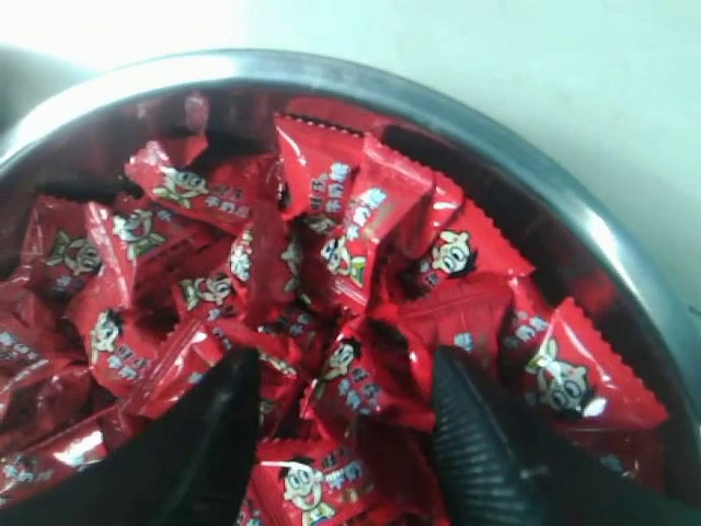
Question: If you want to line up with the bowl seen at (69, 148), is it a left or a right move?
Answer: left

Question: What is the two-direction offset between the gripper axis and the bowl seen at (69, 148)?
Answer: 2.8 in left / 1.8 in up

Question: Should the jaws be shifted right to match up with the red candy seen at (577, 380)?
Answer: yes

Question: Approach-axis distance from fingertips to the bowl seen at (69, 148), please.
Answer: 1.6 in

